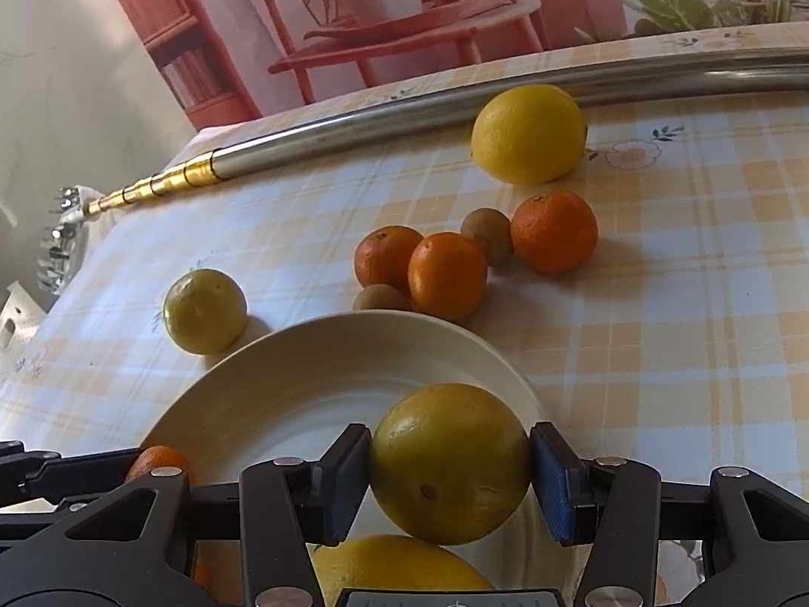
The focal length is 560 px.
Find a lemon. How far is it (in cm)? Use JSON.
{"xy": [532, 131], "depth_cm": 26.8}
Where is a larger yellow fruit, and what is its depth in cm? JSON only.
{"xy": [448, 460], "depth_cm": 12.5}
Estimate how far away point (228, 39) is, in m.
0.828
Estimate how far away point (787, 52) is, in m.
0.269
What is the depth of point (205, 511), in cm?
8.4
